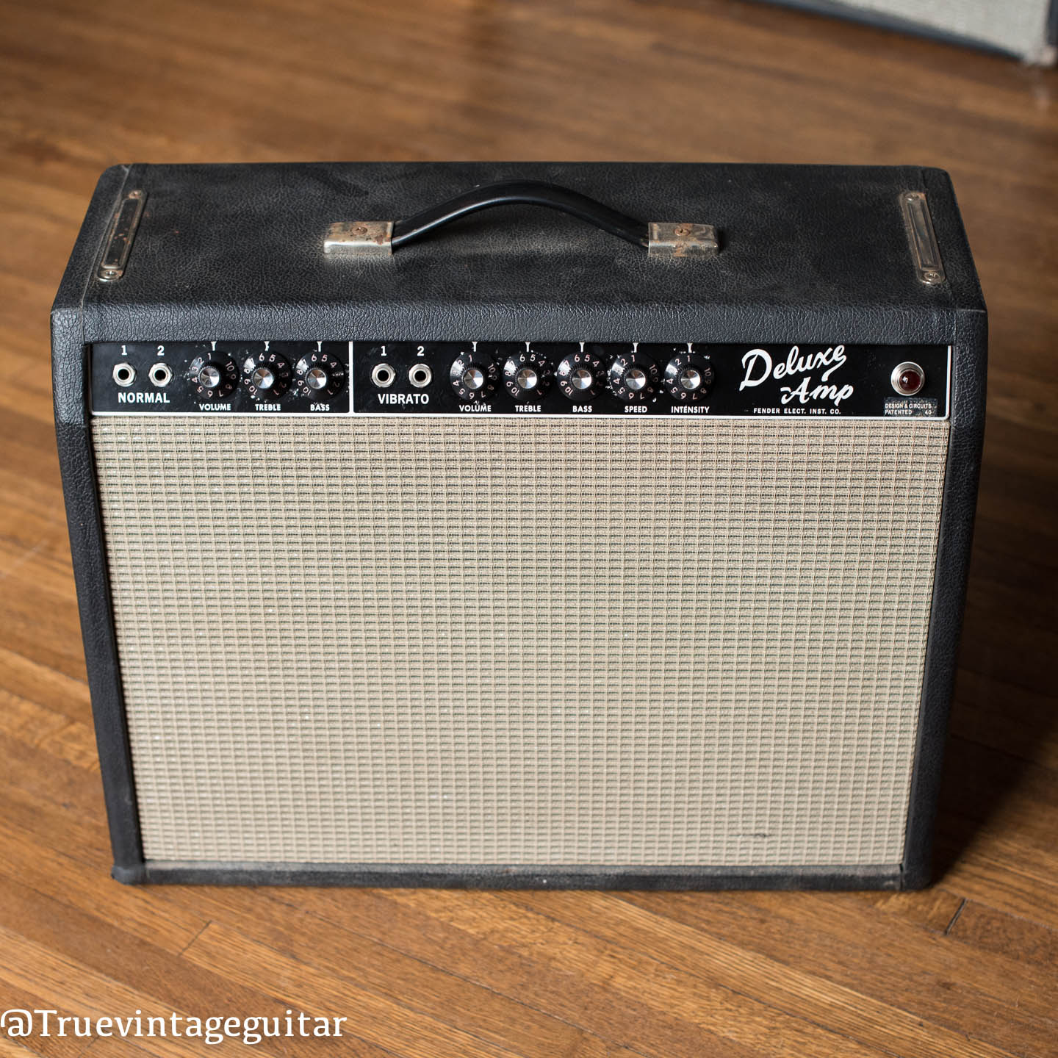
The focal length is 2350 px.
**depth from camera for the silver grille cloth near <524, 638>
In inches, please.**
60.6 inches.

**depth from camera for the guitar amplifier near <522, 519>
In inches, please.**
58.9 inches.

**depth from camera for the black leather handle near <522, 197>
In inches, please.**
58.2 inches.

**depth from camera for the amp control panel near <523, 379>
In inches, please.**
57.3 inches.

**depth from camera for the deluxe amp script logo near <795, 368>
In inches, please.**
57.4 inches.

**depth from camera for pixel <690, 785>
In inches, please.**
63.1 inches.

